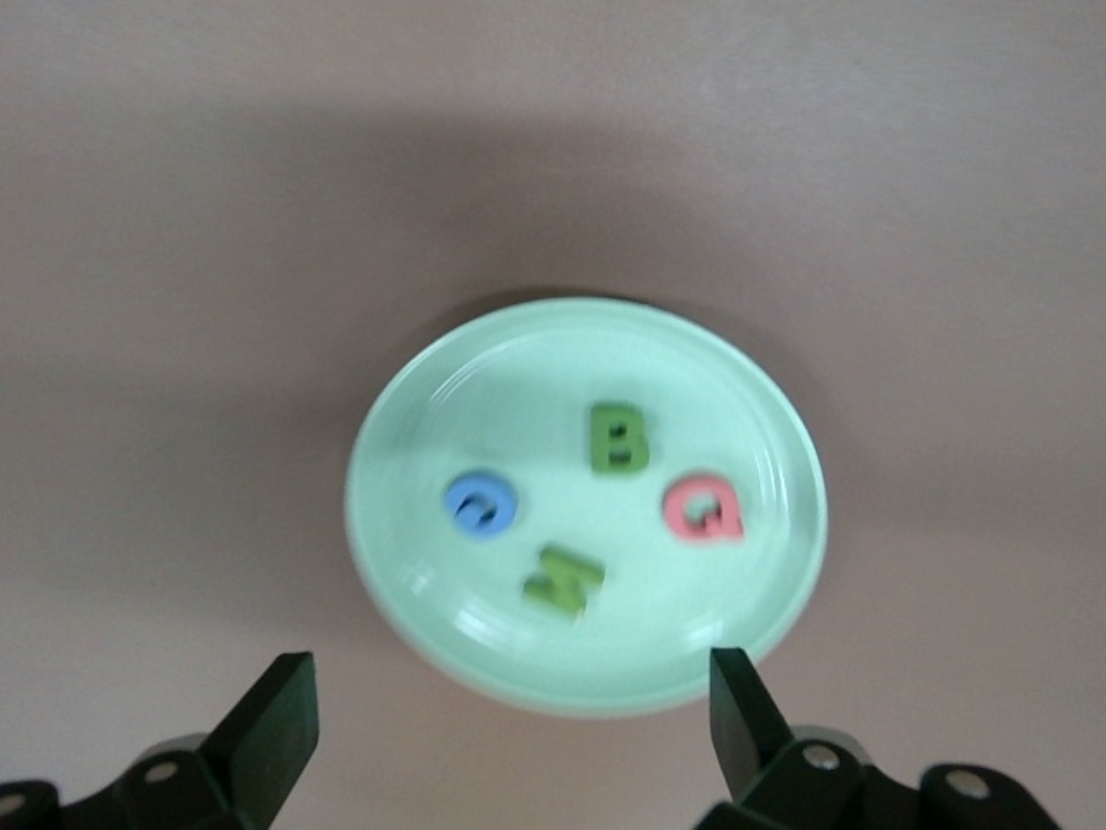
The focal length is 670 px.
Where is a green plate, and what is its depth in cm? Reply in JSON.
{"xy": [434, 415], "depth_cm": 28.8}
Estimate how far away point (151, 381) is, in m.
0.302
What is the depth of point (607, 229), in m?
0.256
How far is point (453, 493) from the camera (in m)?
0.298
